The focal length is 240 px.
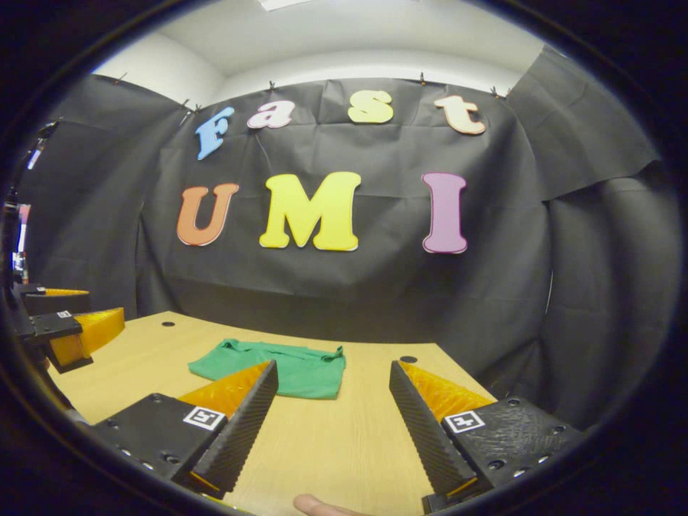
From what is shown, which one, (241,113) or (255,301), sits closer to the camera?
(255,301)

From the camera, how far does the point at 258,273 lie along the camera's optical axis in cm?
75.8

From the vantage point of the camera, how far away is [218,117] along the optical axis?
2.916 feet

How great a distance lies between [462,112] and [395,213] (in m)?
0.699

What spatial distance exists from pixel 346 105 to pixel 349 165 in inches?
15.90

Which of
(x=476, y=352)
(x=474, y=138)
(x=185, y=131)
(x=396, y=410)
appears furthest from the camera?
(x=185, y=131)

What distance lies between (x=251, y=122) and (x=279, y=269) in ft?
2.727

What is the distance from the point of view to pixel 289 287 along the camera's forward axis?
0.741 meters

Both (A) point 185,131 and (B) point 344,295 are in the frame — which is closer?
(B) point 344,295

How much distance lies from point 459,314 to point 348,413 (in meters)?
0.516

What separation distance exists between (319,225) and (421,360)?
1.920 ft

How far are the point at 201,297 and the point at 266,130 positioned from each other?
863 mm

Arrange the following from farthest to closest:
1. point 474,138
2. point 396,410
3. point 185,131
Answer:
1. point 185,131
2. point 474,138
3. point 396,410

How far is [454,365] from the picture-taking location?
524 millimetres

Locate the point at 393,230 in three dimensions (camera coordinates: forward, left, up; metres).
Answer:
(0.708, -0.158, 0.099)

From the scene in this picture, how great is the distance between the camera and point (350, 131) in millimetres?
803

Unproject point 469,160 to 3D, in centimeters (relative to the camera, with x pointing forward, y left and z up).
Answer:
(69.3, -47.3, 41.6)

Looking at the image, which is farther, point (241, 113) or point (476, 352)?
point (241, 113)

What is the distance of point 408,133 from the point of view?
0.767 meters

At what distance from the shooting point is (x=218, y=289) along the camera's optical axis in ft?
2.503

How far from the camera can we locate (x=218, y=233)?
799 mm

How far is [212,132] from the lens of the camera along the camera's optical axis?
2.883ft

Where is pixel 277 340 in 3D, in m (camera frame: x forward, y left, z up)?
(0.707, 0.224, -0.315)
